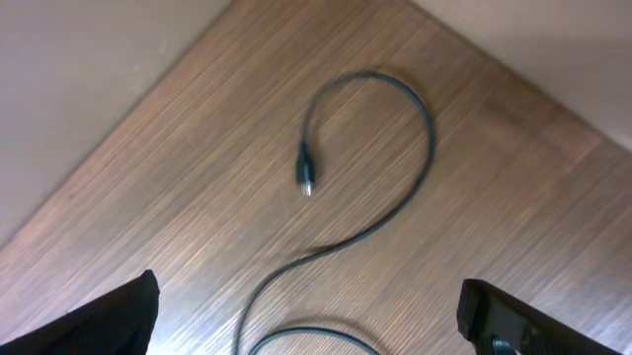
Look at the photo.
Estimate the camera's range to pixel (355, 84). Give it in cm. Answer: 33.6 centimetres
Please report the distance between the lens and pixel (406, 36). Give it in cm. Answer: 33.7 centimetres
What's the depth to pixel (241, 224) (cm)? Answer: 32.8 centimetres
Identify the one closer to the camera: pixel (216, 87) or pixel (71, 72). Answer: pixel (71, 72)
